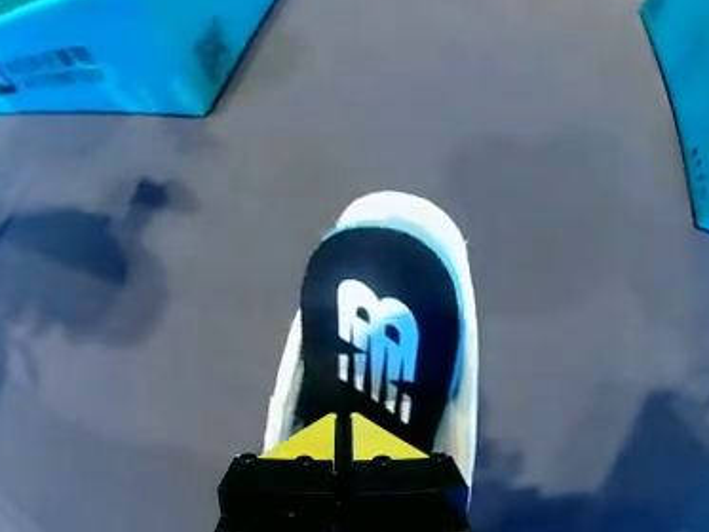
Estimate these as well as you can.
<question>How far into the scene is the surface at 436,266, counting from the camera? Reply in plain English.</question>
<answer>Roughly 12.2 cm from the viewpoint.</answer>
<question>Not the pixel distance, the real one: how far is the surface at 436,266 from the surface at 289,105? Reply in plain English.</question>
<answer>21.8 cm</answer>
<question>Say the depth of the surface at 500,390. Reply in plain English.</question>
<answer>21.9 cm or so.</answer>
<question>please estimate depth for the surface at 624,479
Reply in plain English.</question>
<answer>Roughly 19.3 cm.</answer>
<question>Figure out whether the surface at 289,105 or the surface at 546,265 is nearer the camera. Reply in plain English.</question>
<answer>It looks like the surface at 546,265 is nearer.</answer>
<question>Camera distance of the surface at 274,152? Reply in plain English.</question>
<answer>That's 27.4 cm.</answer>
